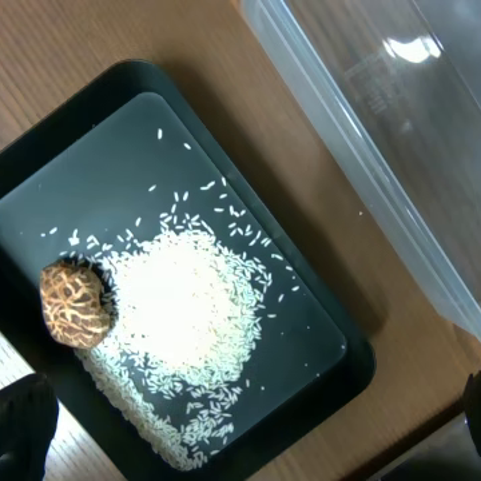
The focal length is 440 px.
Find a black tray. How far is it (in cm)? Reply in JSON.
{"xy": [52, 185], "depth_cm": 31.2}
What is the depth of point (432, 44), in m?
0.323
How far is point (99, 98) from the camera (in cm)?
29.6
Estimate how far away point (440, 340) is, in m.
0.343
